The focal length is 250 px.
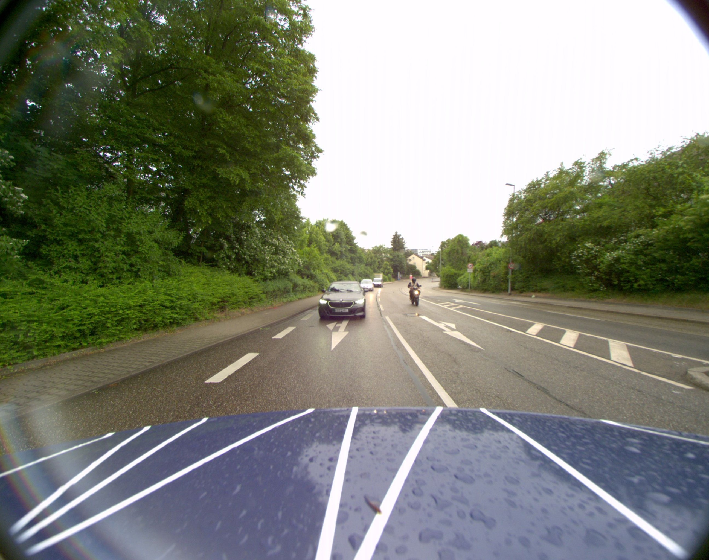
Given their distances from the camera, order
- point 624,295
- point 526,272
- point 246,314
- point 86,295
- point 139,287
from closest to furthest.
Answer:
point 86,295, point 139,287, point 246,314, point 624,295, point 526,272

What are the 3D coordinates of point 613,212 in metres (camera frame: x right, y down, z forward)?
(14.36, -3.88, 13.87)

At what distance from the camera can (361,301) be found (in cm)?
1000

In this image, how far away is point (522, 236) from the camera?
1920cm

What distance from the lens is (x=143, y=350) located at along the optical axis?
5.76 metres

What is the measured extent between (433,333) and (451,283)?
41.1m

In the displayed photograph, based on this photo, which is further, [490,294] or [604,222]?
[490,294]

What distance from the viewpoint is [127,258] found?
256 inches

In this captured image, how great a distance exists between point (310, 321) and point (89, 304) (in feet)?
20.7

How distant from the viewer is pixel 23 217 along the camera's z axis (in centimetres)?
570

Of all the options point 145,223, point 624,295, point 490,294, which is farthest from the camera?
point 490,294

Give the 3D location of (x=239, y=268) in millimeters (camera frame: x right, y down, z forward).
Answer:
(-5849, -709, 12521)

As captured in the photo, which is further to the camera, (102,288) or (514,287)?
(514,287)

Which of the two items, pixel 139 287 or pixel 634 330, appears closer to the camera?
pixel 139 287

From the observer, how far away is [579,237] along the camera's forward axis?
16.7 meters

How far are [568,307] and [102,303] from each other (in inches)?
793

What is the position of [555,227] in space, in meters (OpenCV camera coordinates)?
(13.30, -3.66, 16.60)

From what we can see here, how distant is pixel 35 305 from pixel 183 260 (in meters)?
7.84

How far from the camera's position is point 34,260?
5.87m

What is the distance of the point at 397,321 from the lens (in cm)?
986

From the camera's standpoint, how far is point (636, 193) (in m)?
12.5

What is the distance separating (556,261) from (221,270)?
21.8m

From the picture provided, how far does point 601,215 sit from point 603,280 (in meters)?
3.96
